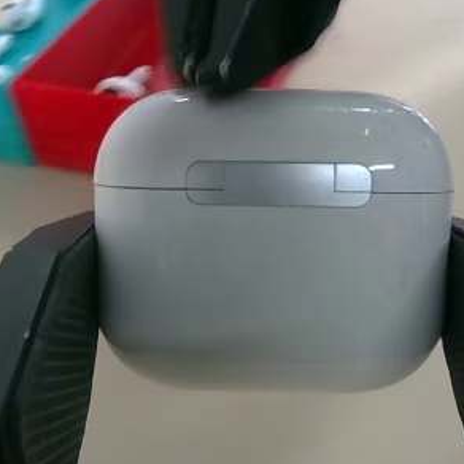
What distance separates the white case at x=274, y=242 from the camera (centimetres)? about 8.7 cm
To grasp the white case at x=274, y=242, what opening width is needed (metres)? about 0.050 m
